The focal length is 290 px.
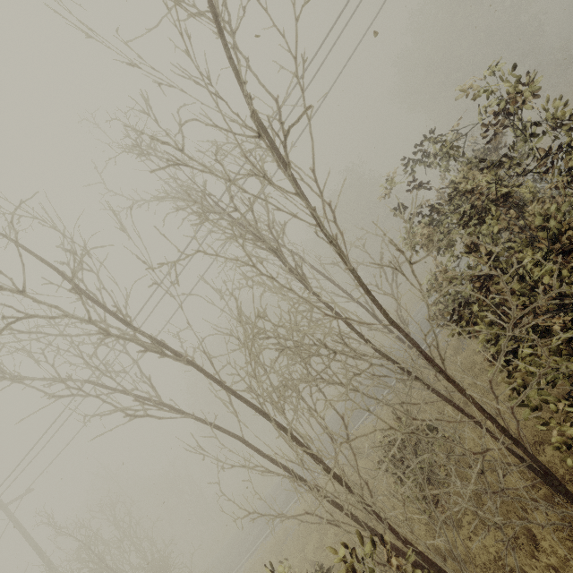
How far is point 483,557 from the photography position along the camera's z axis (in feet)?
17.1

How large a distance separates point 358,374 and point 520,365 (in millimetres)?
2348

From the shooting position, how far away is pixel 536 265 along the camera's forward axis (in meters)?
3.89

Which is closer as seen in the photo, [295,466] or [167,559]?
[167,559]

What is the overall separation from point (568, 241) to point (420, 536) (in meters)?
7.64

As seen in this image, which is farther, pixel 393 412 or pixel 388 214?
pixel 388 214

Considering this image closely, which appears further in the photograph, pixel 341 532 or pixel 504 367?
pixel 341 532

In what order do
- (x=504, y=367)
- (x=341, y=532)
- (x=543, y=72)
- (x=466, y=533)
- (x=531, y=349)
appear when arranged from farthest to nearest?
(x=543, y=72) > (x=341, y=532) > (x=466, y=533) > (x=504, y=367) > (x=531, y=349)

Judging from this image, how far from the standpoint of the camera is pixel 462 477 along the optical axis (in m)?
7.04

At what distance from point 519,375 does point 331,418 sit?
783 inches

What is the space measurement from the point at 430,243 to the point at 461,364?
18.4ft

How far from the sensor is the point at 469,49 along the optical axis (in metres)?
32.3

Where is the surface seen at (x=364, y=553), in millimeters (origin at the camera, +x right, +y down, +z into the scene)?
(958, 3267, 3502)

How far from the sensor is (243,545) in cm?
1938

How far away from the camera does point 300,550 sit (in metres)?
11.8

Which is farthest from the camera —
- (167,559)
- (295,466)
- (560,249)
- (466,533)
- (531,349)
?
(295,466)

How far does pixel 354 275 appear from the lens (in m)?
4.10
